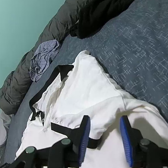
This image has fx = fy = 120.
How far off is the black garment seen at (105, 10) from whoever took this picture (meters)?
0.326 m or so.

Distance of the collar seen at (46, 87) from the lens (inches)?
Somewhere near 17.5 in.

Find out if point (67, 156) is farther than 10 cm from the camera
no

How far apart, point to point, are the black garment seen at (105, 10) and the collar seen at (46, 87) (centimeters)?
Around 33.8 cm, point to point.

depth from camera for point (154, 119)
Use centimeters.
Roughly 10.0 cm from the viewpoint.

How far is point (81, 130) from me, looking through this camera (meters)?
0.097 m.

